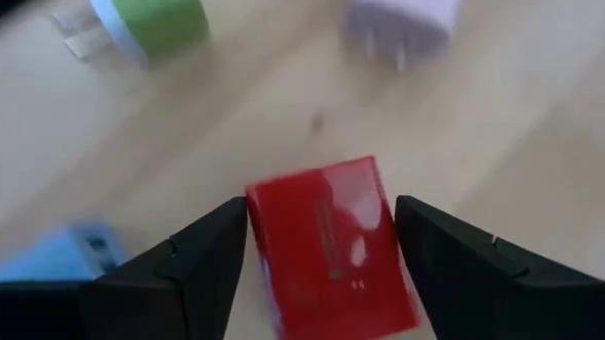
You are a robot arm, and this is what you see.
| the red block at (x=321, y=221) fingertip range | 1.3 cm |
